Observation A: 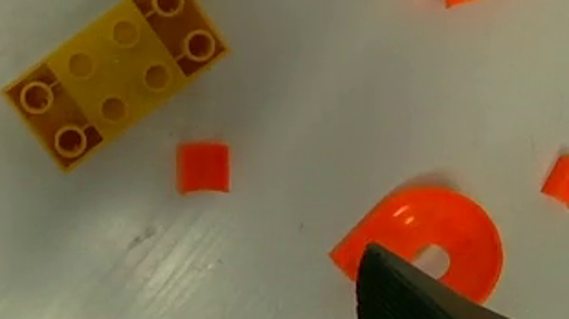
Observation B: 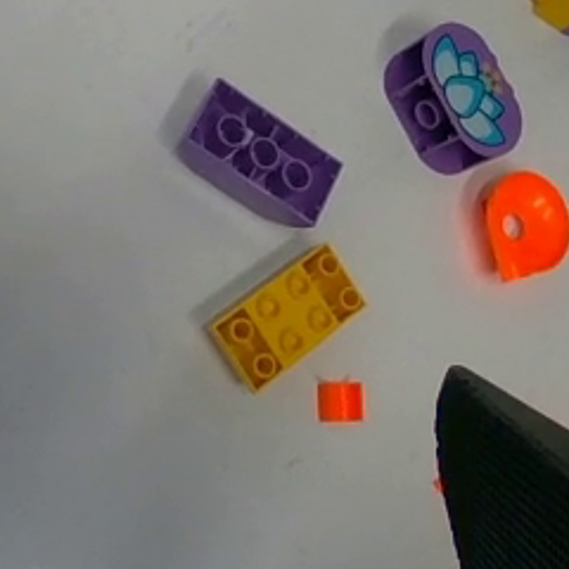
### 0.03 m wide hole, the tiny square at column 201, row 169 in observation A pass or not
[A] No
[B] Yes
[B]

